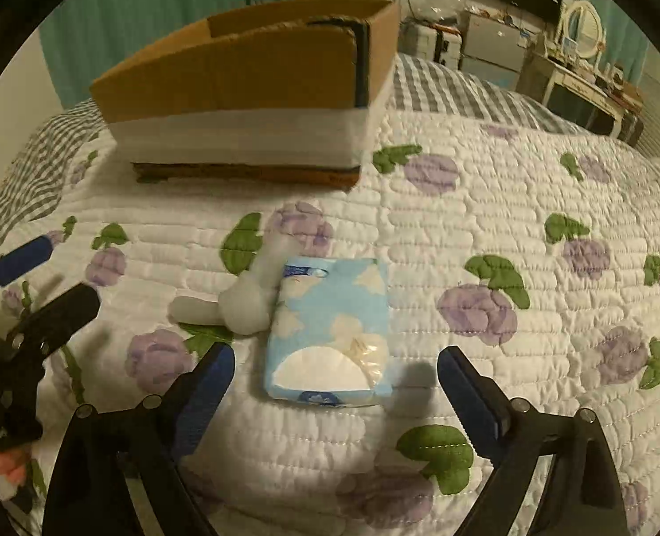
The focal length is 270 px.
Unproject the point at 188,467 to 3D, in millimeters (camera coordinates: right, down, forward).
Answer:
(-72, 100, 96)

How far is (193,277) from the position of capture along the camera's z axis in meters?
0.158

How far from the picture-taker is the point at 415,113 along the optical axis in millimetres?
228

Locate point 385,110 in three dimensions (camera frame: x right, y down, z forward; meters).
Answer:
(0.054, -0.154, 0.233)

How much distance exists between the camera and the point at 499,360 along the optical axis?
117mm

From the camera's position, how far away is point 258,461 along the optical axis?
0.098 m

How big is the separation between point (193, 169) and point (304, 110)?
10.8cm

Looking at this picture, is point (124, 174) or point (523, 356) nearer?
point (523, 356)

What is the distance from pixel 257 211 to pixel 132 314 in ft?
0.361

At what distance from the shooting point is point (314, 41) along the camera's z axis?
9.0 centimetres

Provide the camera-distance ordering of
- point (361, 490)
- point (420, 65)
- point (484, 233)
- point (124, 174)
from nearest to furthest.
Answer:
point (361, 490) → point (484, 233) → point (124, 174) → point (420, 65)

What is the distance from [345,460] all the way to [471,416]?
0.193ft

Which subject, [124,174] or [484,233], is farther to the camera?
[124,174]

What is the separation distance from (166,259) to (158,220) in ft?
0.128

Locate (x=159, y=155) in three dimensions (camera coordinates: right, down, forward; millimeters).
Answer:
(-130, -86, 166)

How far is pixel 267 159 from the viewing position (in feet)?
0.522

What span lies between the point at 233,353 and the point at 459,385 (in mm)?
94

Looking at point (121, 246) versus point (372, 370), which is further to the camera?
point (121, 246)

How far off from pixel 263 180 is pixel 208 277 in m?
0.078

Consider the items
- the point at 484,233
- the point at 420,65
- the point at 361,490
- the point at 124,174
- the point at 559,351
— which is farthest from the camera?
the point at 420,65

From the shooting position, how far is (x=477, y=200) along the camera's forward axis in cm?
17.7

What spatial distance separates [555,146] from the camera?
18.9 centimetres

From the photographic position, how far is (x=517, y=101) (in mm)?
269
